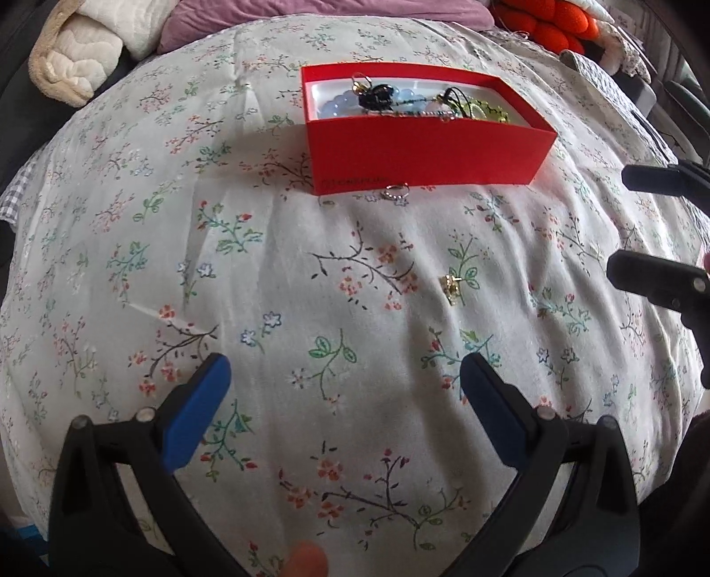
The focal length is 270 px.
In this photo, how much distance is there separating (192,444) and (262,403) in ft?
0.154

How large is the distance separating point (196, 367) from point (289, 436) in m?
0.056

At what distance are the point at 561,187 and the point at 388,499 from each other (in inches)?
10.21

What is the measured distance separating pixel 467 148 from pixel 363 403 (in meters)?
0.159

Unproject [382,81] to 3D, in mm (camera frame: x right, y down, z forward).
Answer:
(31, -157, 173)

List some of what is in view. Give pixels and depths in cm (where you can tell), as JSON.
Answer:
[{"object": "small silver ring", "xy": [396, 192]}, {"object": "red box", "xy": [426, 153], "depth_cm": 14.9}]

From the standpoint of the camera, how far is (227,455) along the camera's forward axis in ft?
0.326

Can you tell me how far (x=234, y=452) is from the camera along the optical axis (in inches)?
3.95

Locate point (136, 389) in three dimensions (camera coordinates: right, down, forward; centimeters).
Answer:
(-11.1, 5.9, 10.7)

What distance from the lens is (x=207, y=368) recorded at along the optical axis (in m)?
0.092

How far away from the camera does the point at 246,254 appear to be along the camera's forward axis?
14.5cm

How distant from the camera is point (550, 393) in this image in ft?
0.356

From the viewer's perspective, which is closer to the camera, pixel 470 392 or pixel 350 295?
pixel 470 392

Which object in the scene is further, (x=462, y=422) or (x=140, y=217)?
(x=140, y=217)

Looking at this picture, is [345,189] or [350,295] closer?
[350,295]

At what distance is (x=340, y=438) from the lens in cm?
10.5

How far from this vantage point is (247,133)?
0.199m

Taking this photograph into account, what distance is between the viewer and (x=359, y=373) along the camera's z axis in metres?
0.121
